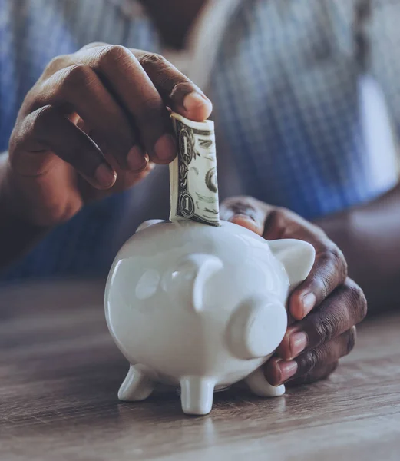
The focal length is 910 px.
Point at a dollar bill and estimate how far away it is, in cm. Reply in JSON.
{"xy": [194, 173], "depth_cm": 55.6}
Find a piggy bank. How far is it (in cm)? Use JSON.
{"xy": [200, 307], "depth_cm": 52.3}
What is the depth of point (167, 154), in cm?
55.6
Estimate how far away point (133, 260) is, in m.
0.547
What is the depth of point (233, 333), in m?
0.528
